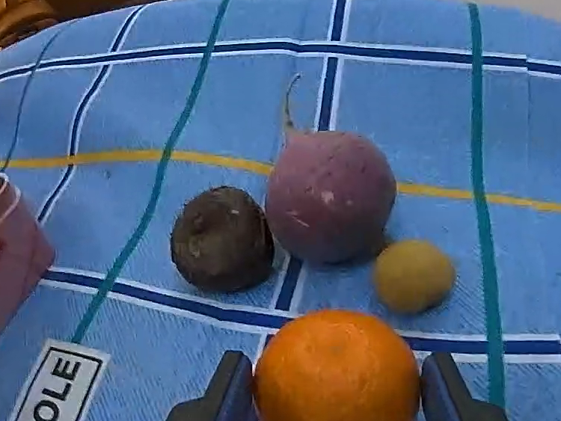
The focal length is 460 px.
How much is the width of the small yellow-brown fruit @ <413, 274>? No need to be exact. 0.03 metres
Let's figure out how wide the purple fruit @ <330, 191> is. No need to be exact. 0.04 metres
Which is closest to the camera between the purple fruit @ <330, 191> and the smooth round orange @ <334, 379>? The smooth round orange
